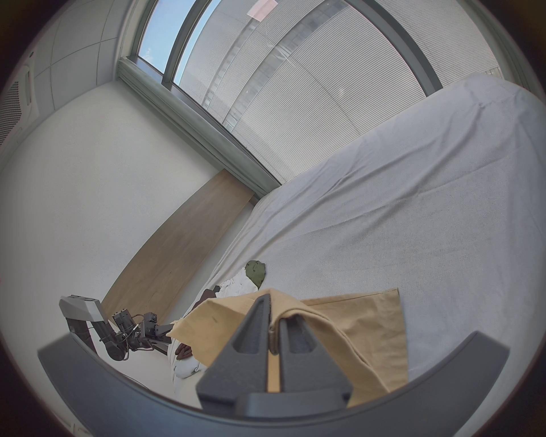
Find the depth of pixel x=375, y=190.
I'd estimate 35.0 cm.
What distance is pixel x=254, y=189 from the camera at?
It's roughly 138.7 cm from the lens.
Estimate how far pixel x=168, y=100 lies from pixel x=402, y=215 in the physical scene.
That's roughly 170.7 cm.
Let me know whether pixel x=168, y=100 is farther from the camera than 200 cm.
No
